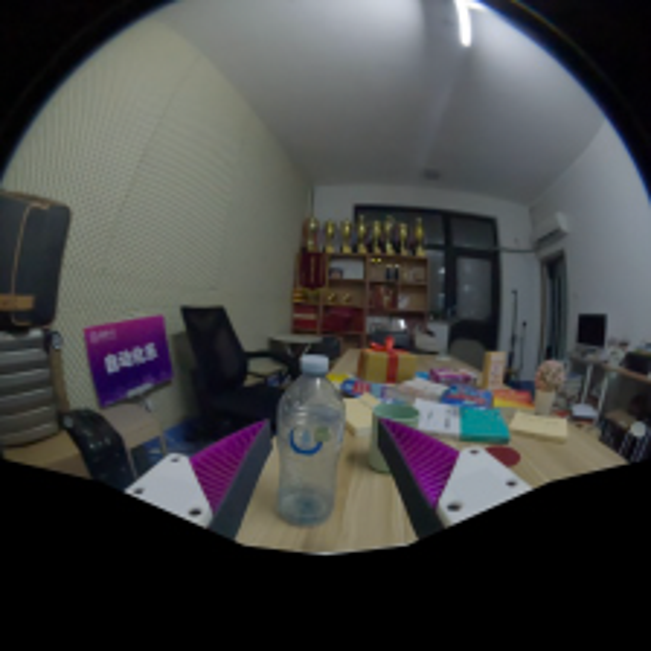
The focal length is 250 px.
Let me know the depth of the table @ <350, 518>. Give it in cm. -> Depth: 25.5 centimeters.
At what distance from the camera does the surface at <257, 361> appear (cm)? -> Around 263.5 centimeters.
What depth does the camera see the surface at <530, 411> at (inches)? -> Looks like 21.2 inches.
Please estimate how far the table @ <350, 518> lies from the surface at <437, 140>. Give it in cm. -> 323.0 centimeters or so.
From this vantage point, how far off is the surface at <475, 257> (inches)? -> 126.6 inches, roughly.
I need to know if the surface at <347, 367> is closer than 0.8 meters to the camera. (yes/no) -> No.
